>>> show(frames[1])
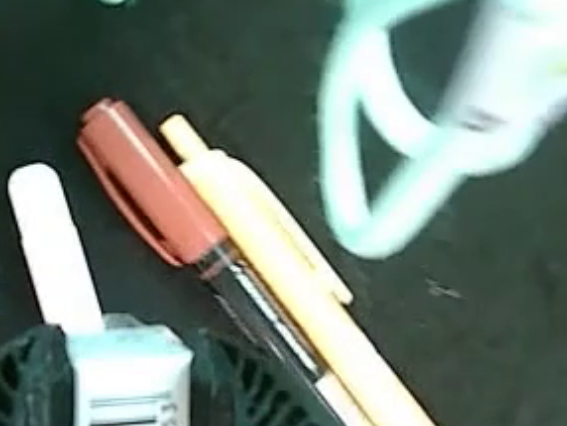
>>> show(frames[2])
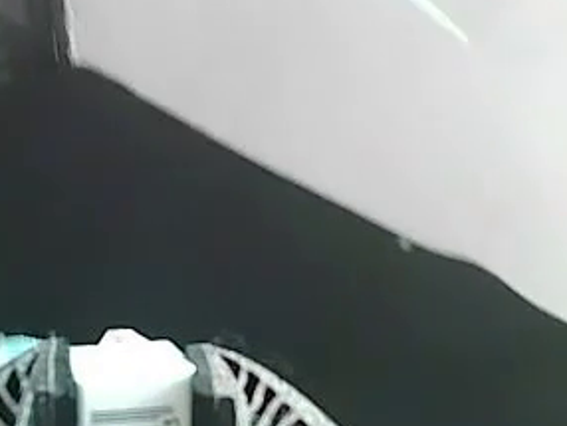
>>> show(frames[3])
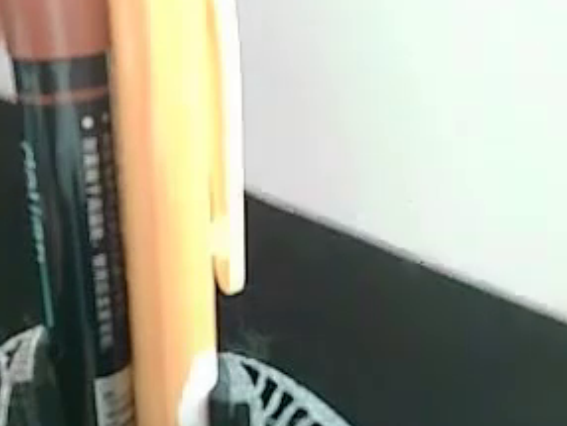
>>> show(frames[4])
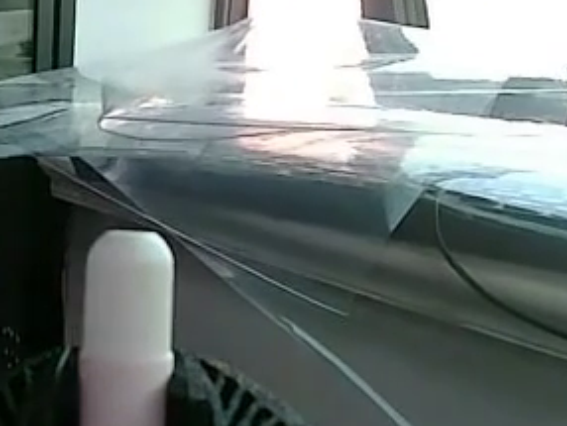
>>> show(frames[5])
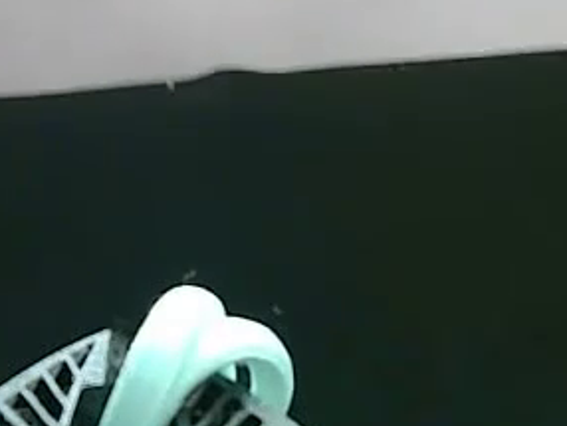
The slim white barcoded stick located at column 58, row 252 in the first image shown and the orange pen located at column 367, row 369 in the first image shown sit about 7.9 cm from each other.
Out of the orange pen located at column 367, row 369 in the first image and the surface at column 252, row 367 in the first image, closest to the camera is the surface at column 252, row 367 in the first image.
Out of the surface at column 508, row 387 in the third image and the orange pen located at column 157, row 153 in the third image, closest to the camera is the orange pen located at column 157, row 153 in the third image.
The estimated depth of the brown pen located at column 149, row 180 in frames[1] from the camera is 21.0 cm.
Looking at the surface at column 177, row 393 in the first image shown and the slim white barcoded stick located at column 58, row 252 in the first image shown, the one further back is the slim white barcoded stick located at column 58, row 252 in the first image shown.
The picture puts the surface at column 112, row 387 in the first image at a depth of 12.4 cm.
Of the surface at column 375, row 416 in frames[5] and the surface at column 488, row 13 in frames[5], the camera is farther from the surface at column 488, row 13 in frames[5].
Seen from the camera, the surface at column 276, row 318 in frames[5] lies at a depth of 54.0 cm.
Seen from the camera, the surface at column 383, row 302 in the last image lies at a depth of 52.4 cm.
